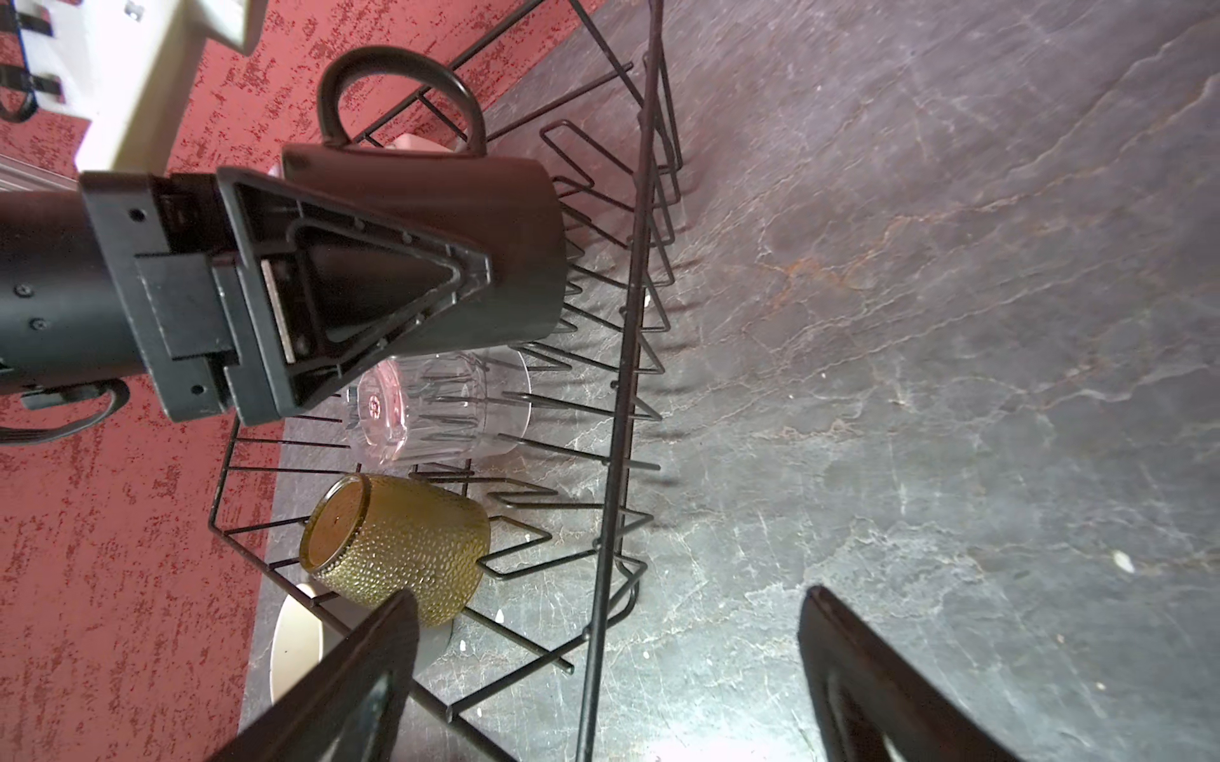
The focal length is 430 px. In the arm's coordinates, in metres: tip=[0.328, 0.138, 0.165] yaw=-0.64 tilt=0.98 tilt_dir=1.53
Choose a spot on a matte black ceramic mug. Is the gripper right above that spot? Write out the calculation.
Matte black ceramic mug: pixel (475, 218)
Spot straight below the gripper: (797, 555)
Error right in the image ≈ -0.059 m
Error up in the image ≈ 0.119 m
Image right, in the arm's axes = (cos(yaw), sin(yaw)) = (cos(-0.64), sin(-0.64)) = (0.802, -0.597)
Image up, in the arm's axes = (-sin(yaw), cos(yaw)) = (0.597, 0.802)
Move = error right × image right + error up × image up = -0.059 × (0.802, -0.597) + 0.119 × (0.597, 0.802) = (0.024, 0.131) m
Target = tip + move = (0.328, 0.138) + (0.024, 0.131) = (0.352, 0.269) m
Length of the move = √(0.024² + 0.131²) = 0.133 m
Lined up (within 0.02 m)? 0.133 ≥ 0.02, so no
